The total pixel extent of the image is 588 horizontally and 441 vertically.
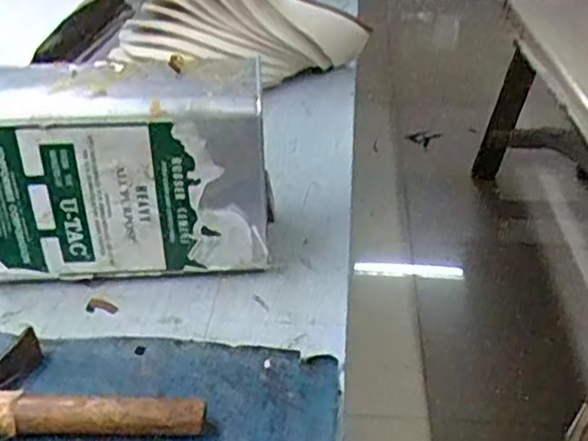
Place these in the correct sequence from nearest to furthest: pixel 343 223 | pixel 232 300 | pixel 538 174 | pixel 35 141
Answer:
pixel 35 141 → pixel 232 300 → pixel 343 223 → pixel 538 174

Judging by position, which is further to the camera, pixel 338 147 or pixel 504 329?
pixel 504 329

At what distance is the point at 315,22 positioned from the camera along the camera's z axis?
72.3 centimetres

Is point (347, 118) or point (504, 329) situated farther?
point (504, 329)

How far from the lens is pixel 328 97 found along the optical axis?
2.635 feet

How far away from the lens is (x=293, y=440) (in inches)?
17.67

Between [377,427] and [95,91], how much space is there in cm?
107.2

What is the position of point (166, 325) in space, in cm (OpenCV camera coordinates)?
(-9.6, 7.9, 53.2)

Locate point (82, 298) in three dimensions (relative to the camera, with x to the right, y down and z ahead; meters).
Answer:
(-0.164, 0.060, 0.553)

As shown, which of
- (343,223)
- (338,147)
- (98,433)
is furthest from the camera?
(338,147)

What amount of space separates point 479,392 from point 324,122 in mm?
887

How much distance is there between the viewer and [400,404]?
4.868 feet

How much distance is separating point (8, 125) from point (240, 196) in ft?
0.545

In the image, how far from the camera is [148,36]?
2.442 ft

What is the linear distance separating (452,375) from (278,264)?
981 mm

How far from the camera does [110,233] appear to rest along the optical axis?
0.535m

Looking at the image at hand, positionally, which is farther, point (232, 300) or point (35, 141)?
point (232, 300)

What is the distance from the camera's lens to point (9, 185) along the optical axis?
50.9cm

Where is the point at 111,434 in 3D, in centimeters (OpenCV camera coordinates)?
(-11.3, 13.3, 44.2)

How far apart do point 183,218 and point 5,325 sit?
15.4 cm

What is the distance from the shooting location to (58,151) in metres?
0.497

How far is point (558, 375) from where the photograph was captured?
1388 mm
